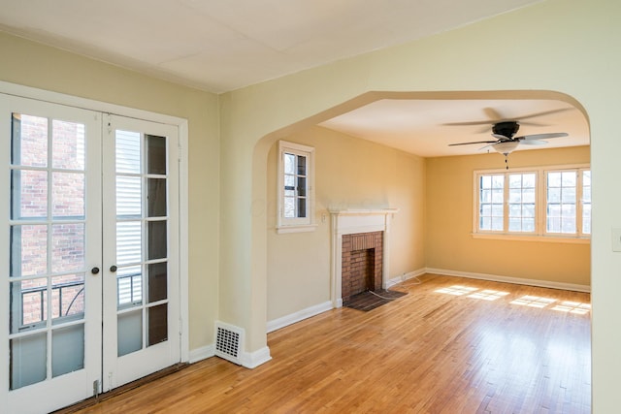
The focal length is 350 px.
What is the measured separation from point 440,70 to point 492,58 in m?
0.31

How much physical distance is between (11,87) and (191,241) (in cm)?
179

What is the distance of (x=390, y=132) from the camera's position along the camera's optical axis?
5.25 m

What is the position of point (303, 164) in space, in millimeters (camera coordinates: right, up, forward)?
(-97, 572, 4715)

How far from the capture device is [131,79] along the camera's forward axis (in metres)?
3.00

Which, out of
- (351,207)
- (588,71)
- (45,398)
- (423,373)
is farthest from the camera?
(351,207)

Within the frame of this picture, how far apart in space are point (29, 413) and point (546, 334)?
200 inches

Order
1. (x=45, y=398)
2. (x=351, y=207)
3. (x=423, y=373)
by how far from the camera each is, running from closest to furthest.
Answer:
1. (x=45, y=398)
2. (x=423, y=373)
3. (x=351, y=207)

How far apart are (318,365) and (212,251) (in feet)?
5.05

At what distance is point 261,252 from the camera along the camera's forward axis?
3490 mm

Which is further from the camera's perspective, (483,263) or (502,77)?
(483,263)

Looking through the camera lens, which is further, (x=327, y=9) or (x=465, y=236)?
(x=465, y=236)

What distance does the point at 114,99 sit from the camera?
2.89 metres

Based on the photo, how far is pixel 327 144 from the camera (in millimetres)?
5055

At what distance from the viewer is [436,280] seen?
282 inches

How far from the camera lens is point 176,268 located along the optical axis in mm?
3322

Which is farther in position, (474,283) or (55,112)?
(474,283)

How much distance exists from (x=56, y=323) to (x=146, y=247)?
0.83 metres

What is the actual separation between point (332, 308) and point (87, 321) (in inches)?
126

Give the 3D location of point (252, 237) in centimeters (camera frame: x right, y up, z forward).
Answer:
(-56, -29, 340)

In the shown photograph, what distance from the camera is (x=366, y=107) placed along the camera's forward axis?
387 cm

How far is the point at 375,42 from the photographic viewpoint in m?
2.45

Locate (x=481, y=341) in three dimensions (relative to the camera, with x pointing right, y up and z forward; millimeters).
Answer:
(1929, -1519, 3965)
